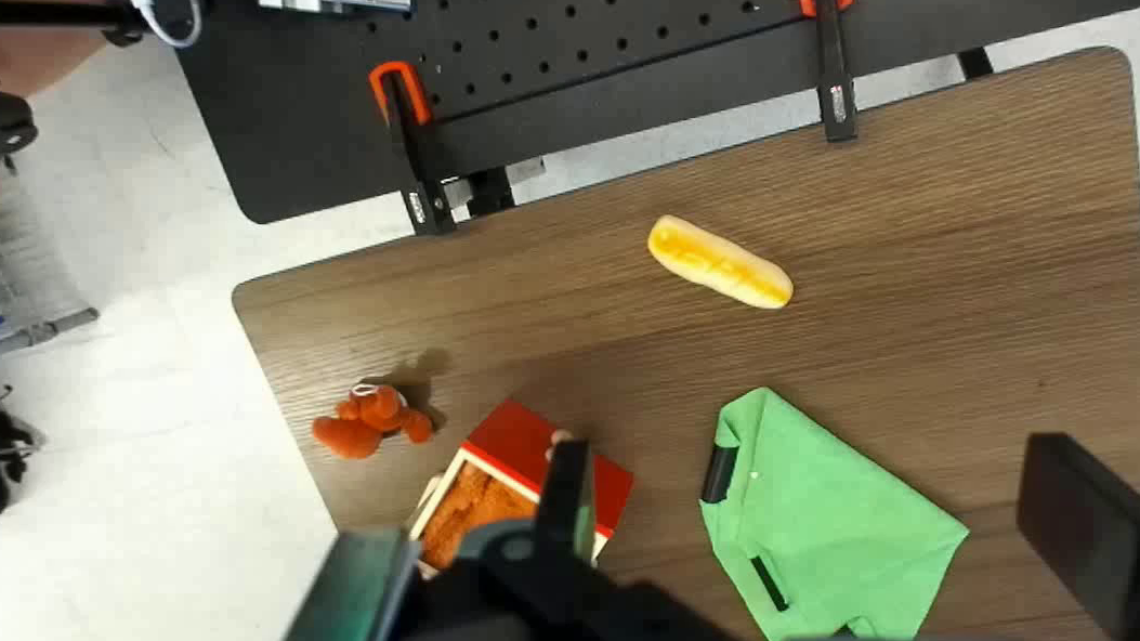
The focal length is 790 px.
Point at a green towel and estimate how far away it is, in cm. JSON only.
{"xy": [840, 517], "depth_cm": 56.8}
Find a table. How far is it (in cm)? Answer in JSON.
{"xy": [958, 257], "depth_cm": 50.3}
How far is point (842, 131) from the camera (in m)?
0.484
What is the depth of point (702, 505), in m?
0.603
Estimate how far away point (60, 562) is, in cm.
189.0
